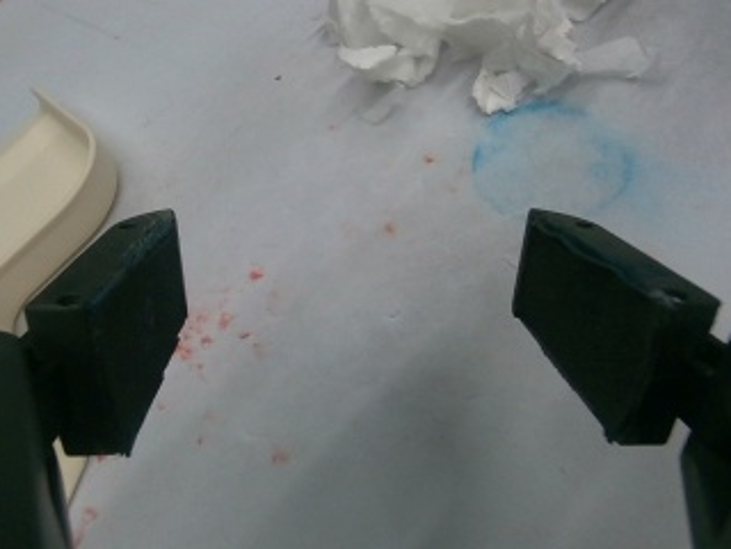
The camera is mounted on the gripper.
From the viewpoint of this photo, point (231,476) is 12.8 centimetres away.
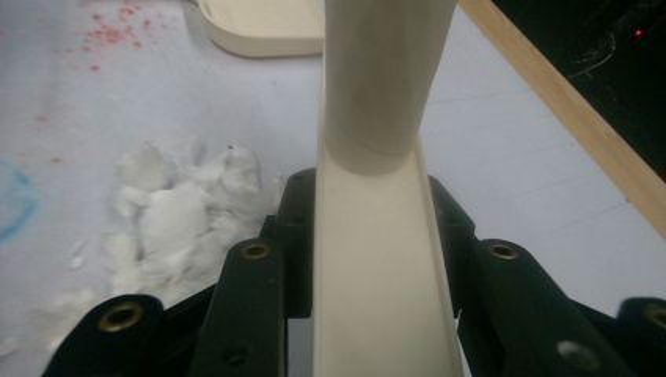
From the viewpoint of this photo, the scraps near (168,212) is 16.7 centimetres away.
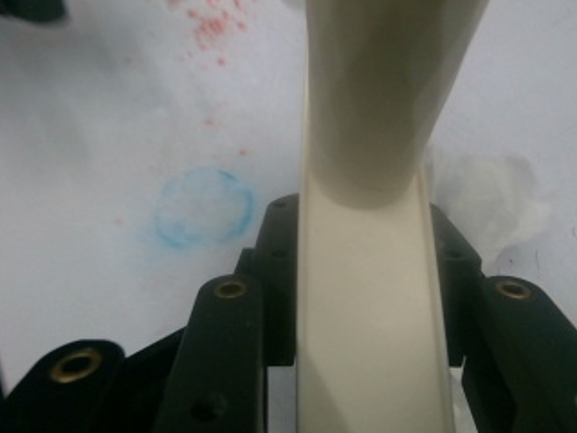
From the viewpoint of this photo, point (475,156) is 19.5 centimetres away.
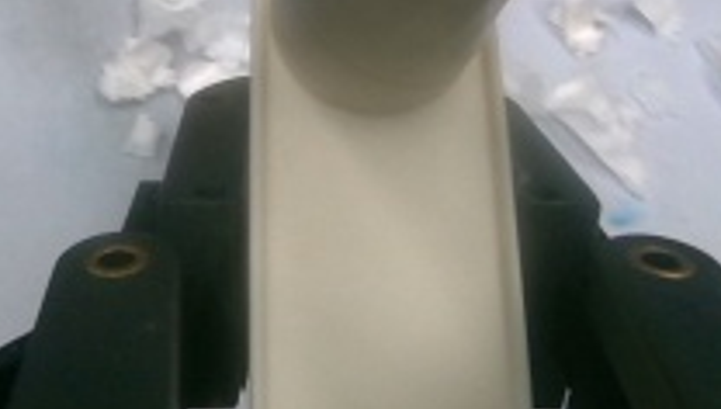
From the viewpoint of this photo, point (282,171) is 8.3 centimetres away.
